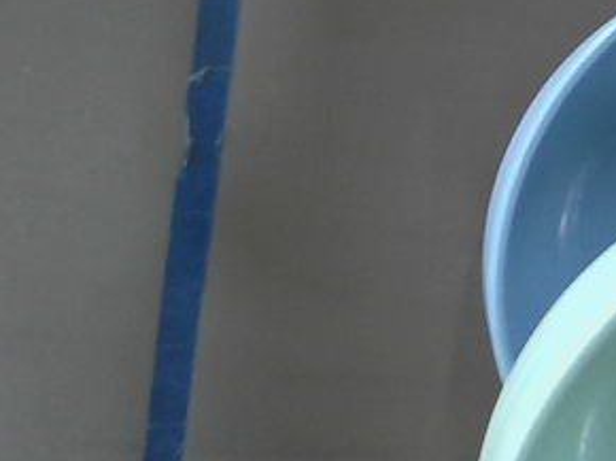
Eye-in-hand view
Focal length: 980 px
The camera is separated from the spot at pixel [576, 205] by 249 millimetres.
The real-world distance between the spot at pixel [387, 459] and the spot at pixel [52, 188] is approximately 114 millimetres.
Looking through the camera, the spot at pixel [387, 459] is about 270 millimetres away.
